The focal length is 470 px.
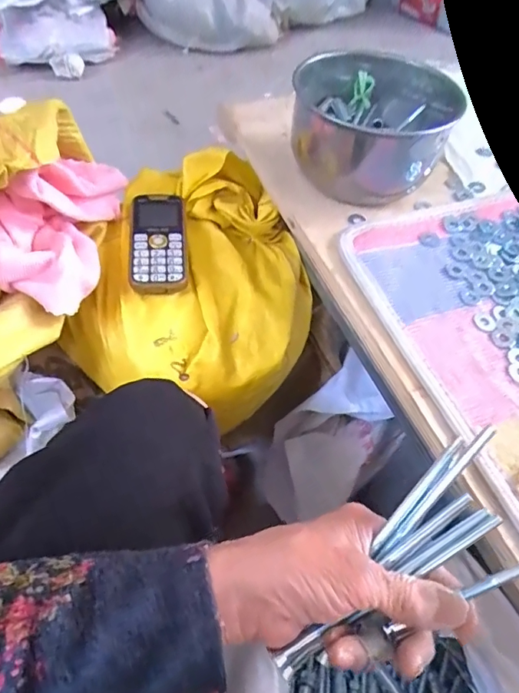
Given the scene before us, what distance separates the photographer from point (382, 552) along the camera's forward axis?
26.7cm

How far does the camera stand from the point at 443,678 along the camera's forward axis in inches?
18.32

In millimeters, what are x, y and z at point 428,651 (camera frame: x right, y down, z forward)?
(88, 158, 243)

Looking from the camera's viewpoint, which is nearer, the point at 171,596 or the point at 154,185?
the point at 171,596

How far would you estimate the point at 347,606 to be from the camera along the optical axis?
0.239 meters

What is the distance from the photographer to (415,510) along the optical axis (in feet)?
0.870

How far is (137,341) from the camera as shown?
0.467 metres

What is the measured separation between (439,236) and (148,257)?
298 millimetres

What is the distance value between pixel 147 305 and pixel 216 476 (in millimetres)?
193

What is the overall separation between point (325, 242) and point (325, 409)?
0.634 feet

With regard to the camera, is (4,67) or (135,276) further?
(4,67)

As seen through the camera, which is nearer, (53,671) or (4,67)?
(53,671)

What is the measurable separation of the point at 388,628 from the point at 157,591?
12.8 centimetres

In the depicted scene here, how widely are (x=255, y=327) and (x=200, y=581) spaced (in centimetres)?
28.6

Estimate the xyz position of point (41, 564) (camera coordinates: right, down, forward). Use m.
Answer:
(-0.129, 0.129, 0.276)

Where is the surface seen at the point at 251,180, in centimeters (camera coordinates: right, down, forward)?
(-1.0, -21.0, 59.0)

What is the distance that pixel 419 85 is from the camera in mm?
506

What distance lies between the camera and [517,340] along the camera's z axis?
1.283 ft

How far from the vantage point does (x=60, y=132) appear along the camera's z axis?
1.540 feet

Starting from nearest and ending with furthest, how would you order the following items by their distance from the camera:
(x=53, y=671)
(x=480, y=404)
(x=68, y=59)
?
(x=53, y=671), (x=480, y=404), (x=68, y=59)

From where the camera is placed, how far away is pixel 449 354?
375 mm

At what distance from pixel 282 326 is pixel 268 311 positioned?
0.99 inches

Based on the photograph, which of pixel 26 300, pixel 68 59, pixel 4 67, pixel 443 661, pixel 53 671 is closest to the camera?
pixel 53 671
